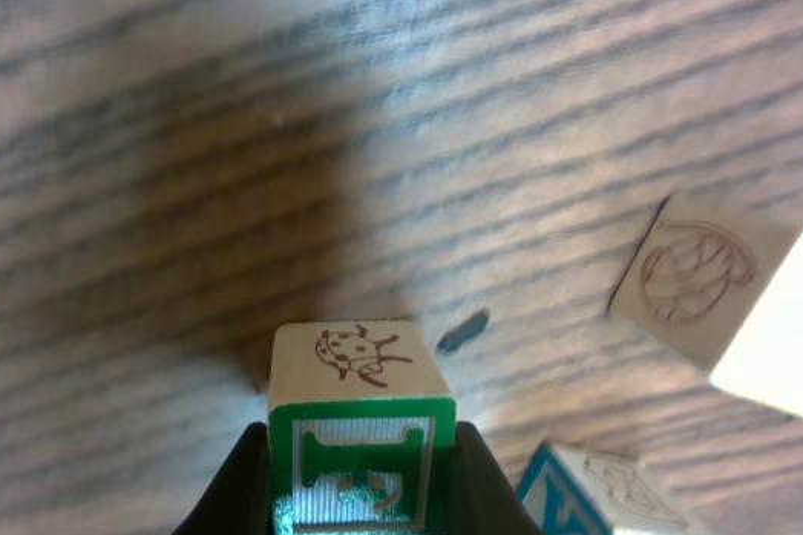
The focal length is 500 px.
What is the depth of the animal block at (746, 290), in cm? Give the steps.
Physical size ≈ 2.9 cm
Endpoints: (715, 384), (771, 220)
Size in pixels = √((771 - 715)² + (384 - 220)²) = 173 px
Distance from the camera = focal length · physical size / size in pixels = 500 · 2.9 / 173 = 8.4 cm
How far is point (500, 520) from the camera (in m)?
0.061
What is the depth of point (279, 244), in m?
0.098
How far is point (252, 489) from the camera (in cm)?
6.8
